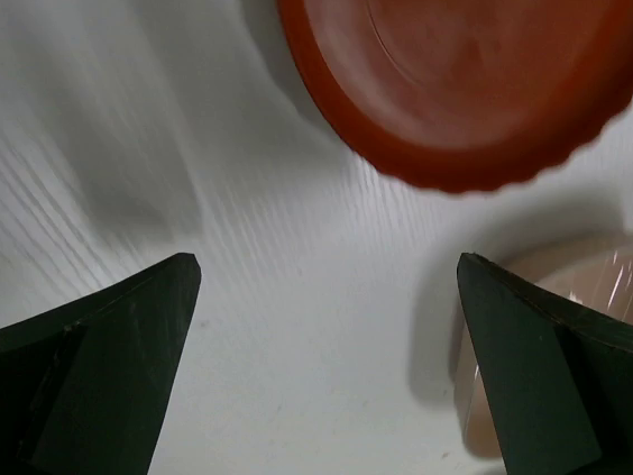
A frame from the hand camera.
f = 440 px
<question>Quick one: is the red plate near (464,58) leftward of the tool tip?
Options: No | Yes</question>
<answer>No</answer>
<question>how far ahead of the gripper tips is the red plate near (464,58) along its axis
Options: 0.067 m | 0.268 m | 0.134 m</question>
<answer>0.067 m</answer>
